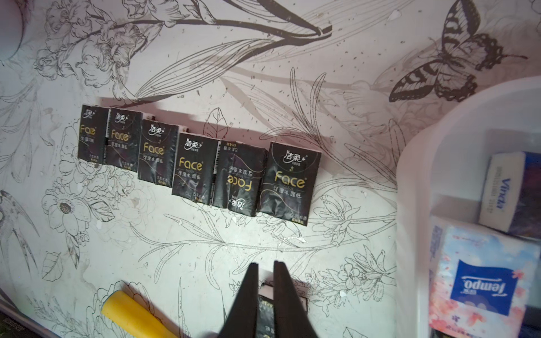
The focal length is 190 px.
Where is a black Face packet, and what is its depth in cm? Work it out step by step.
Position in the image: (198, 149)
Opposite edges: (191, 200), (200, 135)
Size in the image = sqrt((200 - 191)**2 + (200 - 135)**2) = 66 px
Real size ~ 6.2 cm
Distance = focal length * real size / size in the image = 190 * 6.2 / 66 = 17.8 cm
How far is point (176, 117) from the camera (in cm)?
22.1
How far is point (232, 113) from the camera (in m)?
0.203
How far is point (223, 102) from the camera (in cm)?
20.5
